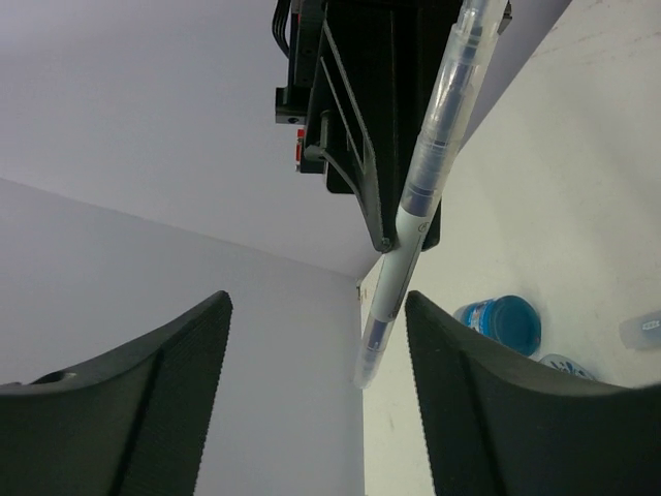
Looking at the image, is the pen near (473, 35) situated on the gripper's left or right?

Right.

